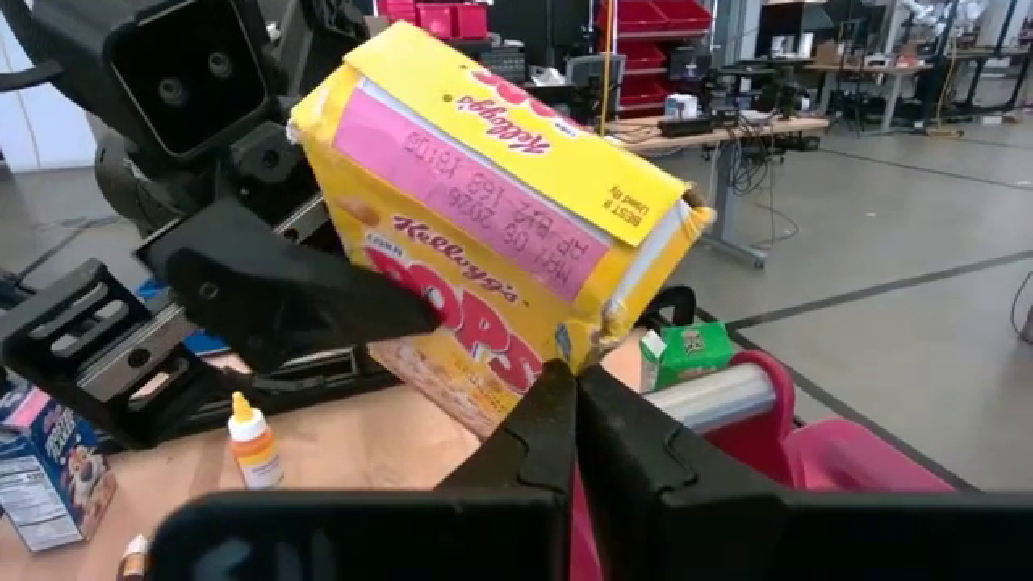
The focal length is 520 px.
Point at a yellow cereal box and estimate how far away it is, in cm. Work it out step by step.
Position in the image: (525, 223)
Endpoints: (300, 103), (621, 337)
Size in the image = sqrt((621 - 300)^2 + (337 - 103)^2) = 397 px
Real size: about 8.2 cm
Distance = focal length * real size / size in the image = 520 * 8.2 / 397 = 10.7 cm
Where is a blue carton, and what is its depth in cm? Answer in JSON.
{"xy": [55, 475], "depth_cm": 41.8}
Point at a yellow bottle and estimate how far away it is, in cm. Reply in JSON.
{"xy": [252, 443], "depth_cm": 43.7}
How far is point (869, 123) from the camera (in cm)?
586.7
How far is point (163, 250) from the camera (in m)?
0.148
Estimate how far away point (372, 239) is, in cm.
12.8
